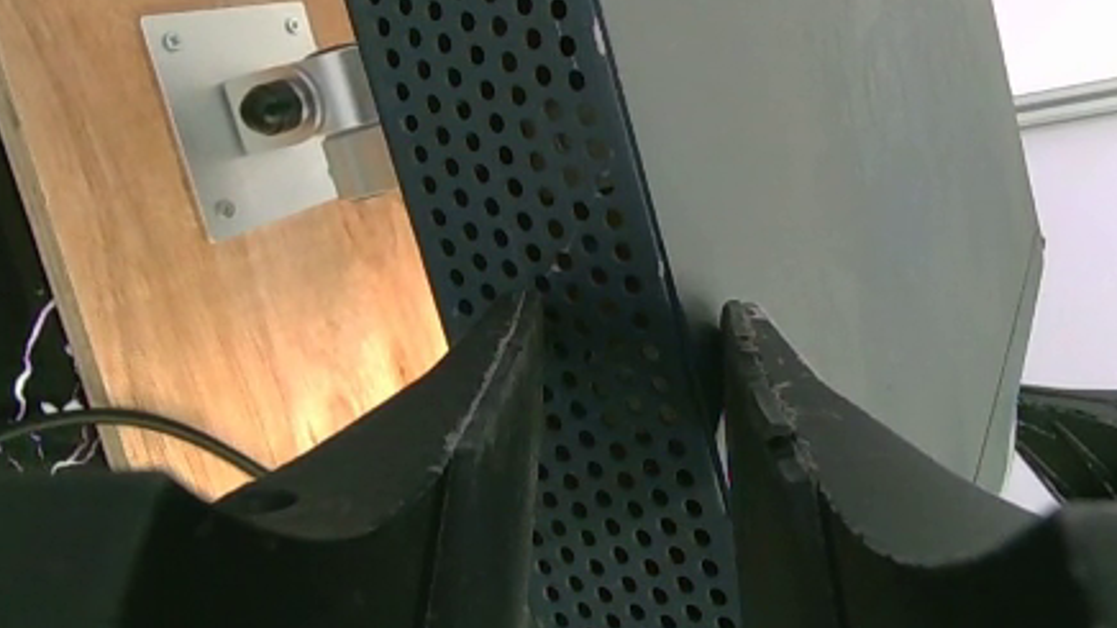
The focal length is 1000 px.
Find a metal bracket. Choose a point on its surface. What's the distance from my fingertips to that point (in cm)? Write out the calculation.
Where the fingertips would meet: at (636, 323), depth: about 14.9 cm
Metal bracket: at (272, 119), depth: about 42.6 cm
Ahead = object depth - fingertip depth = 42.6 - 14.9 = 27.7 cm
Right of the fingertips: about -15.9 cm
Down from the fingertips: about -5.1 cm
Total distance = sqrt(ahead^2 + right^2 + down^2) = sqrt(27.7^2 + (-15.9)^2 + (-5.1)^2) = 32.3 cm
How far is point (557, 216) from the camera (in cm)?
14.2
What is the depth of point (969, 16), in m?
0.43
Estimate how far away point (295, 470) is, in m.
0.08
